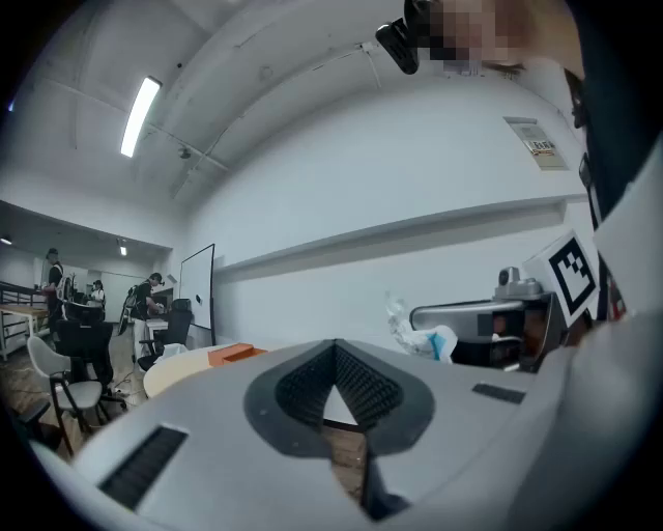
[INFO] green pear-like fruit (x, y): not in the image
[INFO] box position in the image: (230, 353)
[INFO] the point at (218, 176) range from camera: 2.02 m
